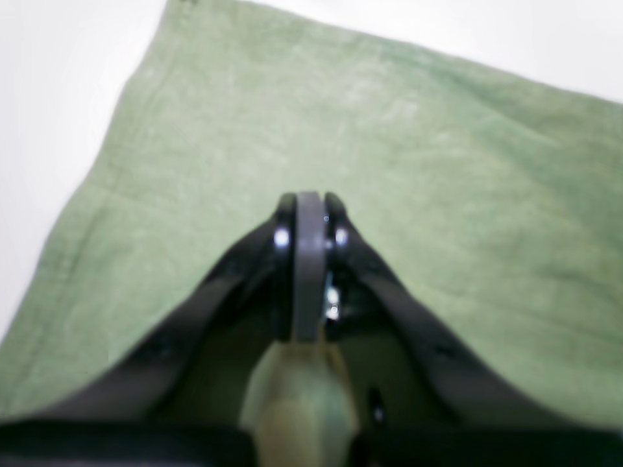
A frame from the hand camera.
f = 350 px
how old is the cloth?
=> Can't tell the cloth's age from a photo.
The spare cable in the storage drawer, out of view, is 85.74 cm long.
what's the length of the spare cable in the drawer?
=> The spare cable is 85.74 cm long.
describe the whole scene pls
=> A pale green piece of fabric lies on a white surface, with a few soft creases in it. The dark gripper comes in from the bottom of the view, with its tip over the fabric.
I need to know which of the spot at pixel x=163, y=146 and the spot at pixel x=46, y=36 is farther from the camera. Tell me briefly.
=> The spot at pixel x=46, y=36 sits farther back.
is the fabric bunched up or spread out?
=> mostly spread out flat
